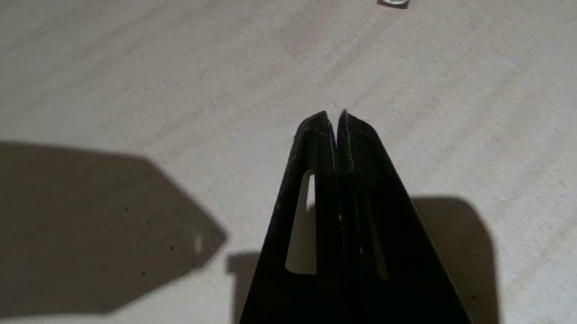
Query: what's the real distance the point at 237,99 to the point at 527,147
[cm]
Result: 8 cm
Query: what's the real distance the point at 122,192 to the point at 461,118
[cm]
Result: 9 cm
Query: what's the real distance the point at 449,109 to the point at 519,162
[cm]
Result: 2 cm
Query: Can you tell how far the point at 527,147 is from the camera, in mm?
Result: 116 mm
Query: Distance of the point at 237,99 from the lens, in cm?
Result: 13 cm
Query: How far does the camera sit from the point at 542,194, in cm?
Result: 11 cm
